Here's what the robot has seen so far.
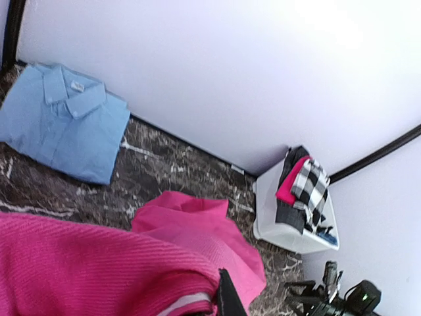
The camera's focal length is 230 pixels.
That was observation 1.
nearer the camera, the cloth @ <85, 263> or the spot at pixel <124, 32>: the cloth @ <85, 263>
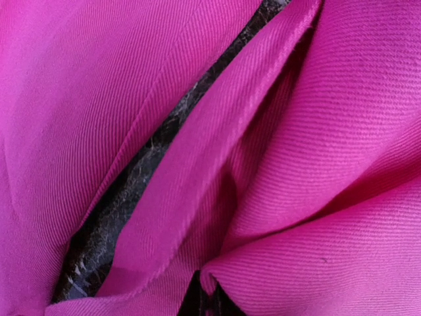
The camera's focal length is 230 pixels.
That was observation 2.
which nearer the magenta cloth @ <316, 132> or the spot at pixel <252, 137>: the magenta cloth @ <316, 132>
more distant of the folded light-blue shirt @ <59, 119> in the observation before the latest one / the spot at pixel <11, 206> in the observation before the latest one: the folded light-blue shirt @ <59, 119> in the observation before the latest one
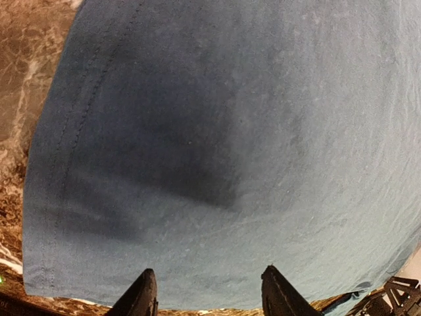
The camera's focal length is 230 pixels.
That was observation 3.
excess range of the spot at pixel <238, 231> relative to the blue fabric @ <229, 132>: 2.7cm
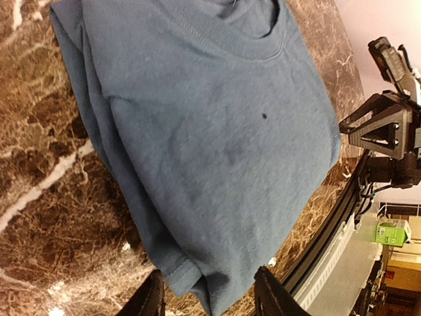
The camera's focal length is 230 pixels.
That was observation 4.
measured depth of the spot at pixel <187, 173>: 12.1cm
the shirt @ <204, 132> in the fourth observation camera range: 13.1cm
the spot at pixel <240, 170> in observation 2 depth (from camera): 9.2cm
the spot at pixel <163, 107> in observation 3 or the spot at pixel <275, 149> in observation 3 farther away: the spot at pixel <275, 149> in observation 3
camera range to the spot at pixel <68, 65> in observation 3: 7.0cm
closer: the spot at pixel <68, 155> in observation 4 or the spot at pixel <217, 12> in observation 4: the spot at pixel <68, 155> in observation 4
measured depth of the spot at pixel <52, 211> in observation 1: 33.7cm
